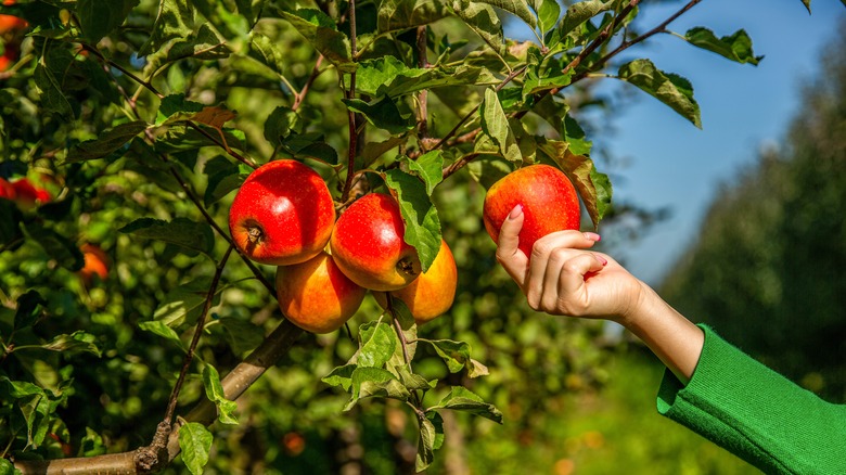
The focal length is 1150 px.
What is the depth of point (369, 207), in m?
0.851
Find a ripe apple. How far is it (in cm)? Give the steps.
Pixel: (282, 214)
Endpoints: (245, 254), (318, 175)
Apparent span = √((318 − 245)² + (254 − 175)²) = 108 px
Actual span ≈ 8.0 cm
Depth = focal length × actual span / apparent span = 1150 × 8.0 / 108 = 85.2 cm
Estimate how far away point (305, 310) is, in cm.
87.5
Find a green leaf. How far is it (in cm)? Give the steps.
Pixel: (414, 77)
Endpoints: (356, 78), (495, 77)
Apparent span = √((495 − 356)² + (78 − 77)²) = 139 px
Actual span ≈ 9.5 cm
Depth = focal length × actual span / apparent span = 1150 × 9.5 / 139 = 78.6 cm
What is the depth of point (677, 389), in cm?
101.1
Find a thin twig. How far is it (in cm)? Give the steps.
Pixel: (196, 335)
Endpoints: (166, 422), (229, 246)
Apparent span = √((229 − 166)² + (422 − 246)²) = 187 px
Actual span ≈ 14.8 cm
Depth = focal length × actual span / apparent span = 1150 × 14.8 / 187 = 91.0 cm
